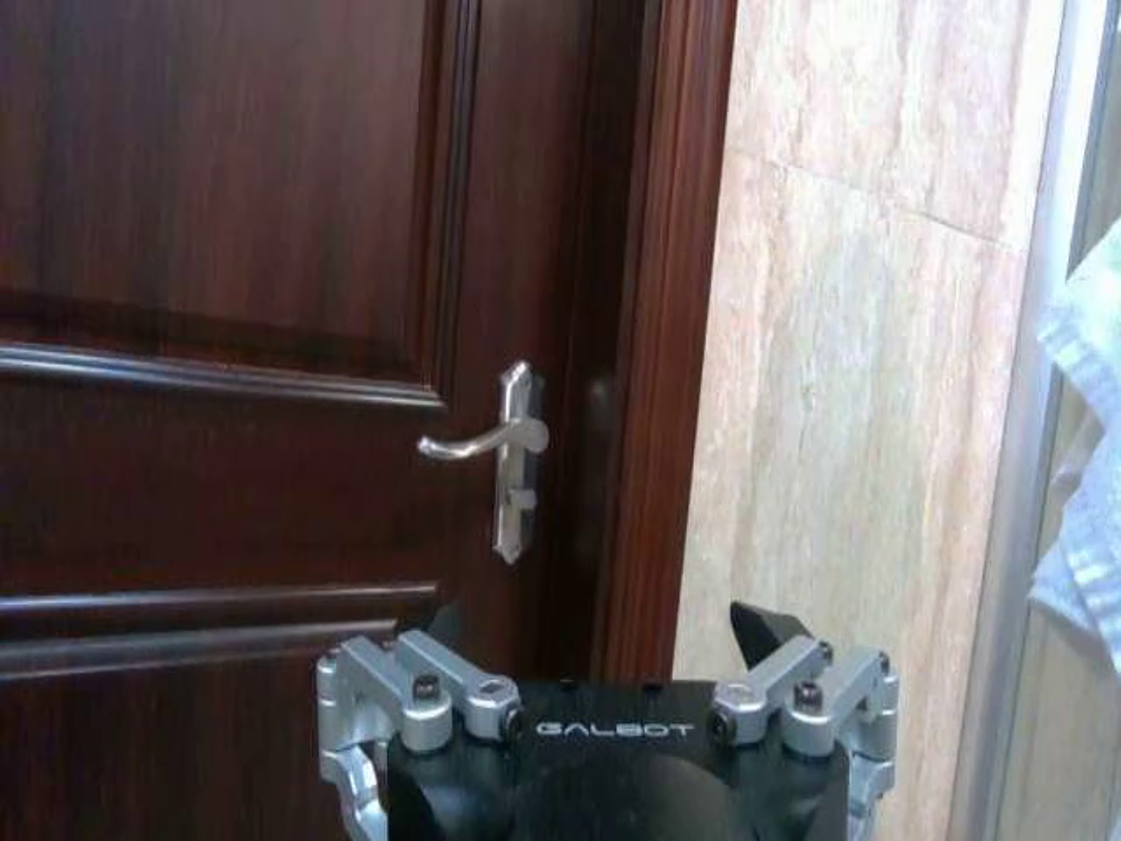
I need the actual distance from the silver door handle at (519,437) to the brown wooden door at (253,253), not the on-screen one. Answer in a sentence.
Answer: They're about 0.245 m apart.
